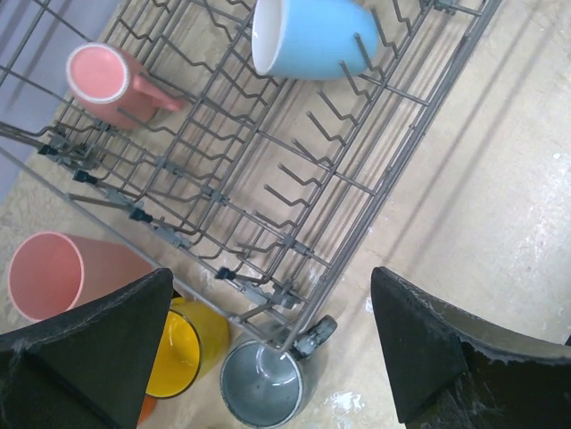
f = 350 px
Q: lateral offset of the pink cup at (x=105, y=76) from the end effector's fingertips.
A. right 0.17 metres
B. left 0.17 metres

B

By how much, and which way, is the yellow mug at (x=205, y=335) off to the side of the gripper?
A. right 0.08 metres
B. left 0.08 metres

B

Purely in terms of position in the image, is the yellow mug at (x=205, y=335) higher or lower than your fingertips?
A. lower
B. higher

A

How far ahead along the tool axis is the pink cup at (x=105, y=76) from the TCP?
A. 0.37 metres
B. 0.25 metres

B

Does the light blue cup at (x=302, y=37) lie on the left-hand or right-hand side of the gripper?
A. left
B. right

B

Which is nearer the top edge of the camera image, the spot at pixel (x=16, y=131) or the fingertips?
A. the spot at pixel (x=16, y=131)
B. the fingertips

A

